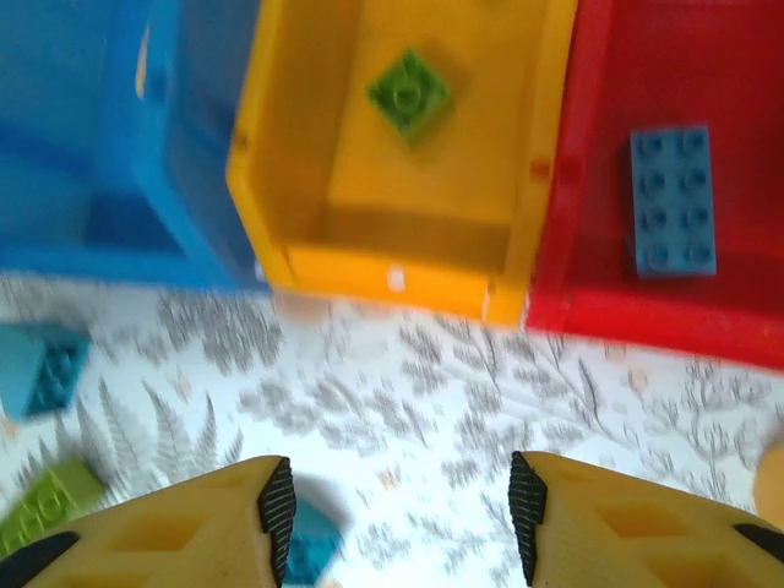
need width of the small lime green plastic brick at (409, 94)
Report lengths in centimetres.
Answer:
3.1 cm
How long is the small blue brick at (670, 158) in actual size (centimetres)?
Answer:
6.4 cm
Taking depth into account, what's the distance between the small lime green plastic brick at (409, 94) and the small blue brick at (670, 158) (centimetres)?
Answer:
12.0 cm
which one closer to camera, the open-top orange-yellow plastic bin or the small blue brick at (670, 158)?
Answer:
the small blue brick
